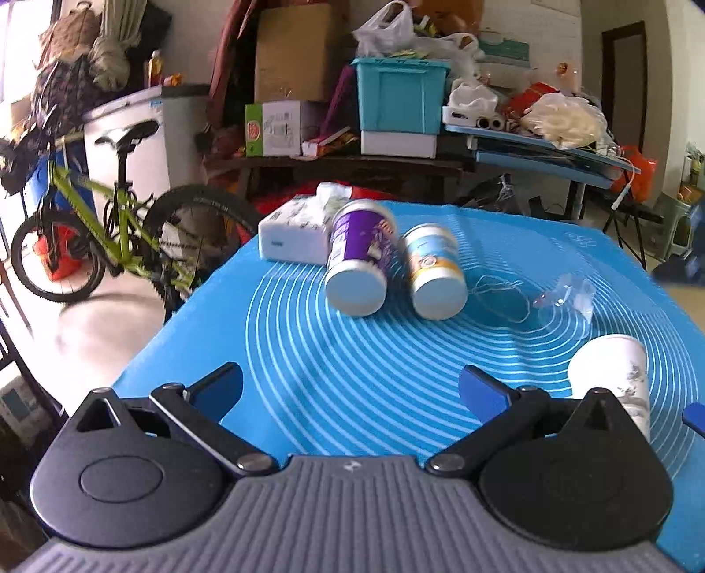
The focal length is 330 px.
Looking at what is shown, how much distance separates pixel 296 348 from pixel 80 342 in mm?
1121

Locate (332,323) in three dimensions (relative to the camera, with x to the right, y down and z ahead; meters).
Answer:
(-0.018, 0.029, 0.285)

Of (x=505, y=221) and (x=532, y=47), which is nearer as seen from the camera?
(x=505, y=221)

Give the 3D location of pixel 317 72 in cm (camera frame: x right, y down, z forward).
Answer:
(-12.3, -74.3, 94.9)

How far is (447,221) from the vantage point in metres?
0.521

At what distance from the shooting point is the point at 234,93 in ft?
3.376

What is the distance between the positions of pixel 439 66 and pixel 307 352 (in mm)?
996

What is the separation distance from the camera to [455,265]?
281mm

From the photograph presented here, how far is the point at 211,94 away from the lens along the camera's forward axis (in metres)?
1.021

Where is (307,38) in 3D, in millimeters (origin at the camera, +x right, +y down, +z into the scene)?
(-156, -870, 888)

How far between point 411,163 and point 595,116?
0.646 meters

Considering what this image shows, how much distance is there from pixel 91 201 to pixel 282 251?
1450 millimetres

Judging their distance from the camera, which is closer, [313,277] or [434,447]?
[434,447]

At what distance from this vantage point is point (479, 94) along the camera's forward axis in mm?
810

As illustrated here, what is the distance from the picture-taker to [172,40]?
114.6 centimetres

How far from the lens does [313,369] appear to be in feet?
0.777

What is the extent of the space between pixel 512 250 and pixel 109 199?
3.147 feet

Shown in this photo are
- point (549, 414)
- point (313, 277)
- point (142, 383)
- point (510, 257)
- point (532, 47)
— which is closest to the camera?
point (549, 414)

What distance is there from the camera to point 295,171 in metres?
1.291

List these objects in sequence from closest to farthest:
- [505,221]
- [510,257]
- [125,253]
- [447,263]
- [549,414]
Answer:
[549,414], [447,263], [510,257], [505,221], [125,253]

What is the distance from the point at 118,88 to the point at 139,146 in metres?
0.455

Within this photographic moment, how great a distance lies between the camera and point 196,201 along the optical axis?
0.667 m

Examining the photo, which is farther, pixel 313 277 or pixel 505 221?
pixel 505 221
